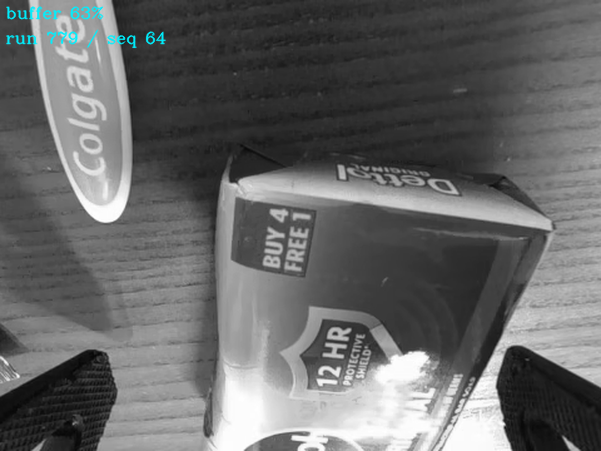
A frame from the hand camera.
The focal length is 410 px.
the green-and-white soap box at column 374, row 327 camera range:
7 cm
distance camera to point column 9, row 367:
10 cm
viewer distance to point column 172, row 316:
10 cm
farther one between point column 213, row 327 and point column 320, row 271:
point column 213, row 327
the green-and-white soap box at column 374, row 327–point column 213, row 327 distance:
5 cm
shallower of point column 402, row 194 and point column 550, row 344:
point column 402, row 194
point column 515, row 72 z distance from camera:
8 cm
